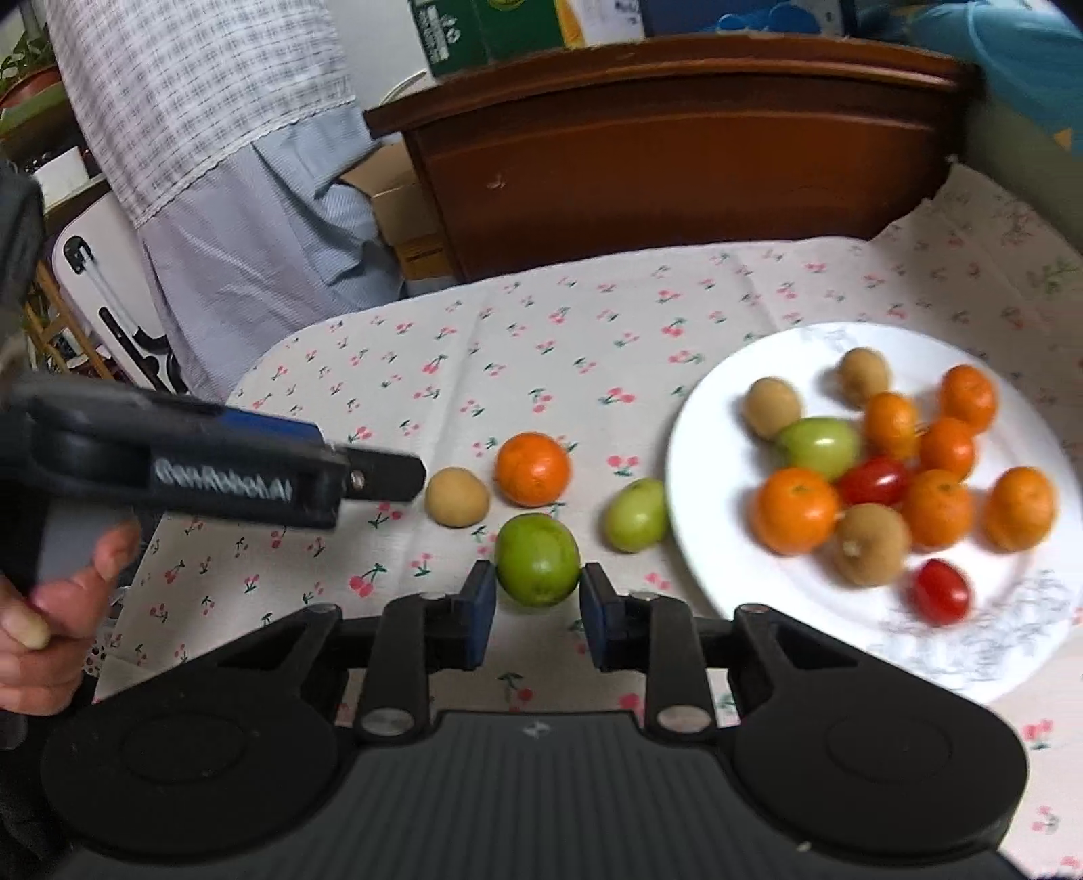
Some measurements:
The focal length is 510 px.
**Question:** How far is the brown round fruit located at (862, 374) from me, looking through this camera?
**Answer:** ~19.6 cm.

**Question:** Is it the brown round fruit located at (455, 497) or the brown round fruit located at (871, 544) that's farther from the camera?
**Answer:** The brown round fruit located at (455, 497).

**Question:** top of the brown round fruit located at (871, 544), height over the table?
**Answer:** ~3.1 cm.

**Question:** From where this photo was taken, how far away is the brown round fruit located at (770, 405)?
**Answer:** ~19.7 cm.

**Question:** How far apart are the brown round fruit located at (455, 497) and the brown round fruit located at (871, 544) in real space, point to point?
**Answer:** ~16.5 cm.

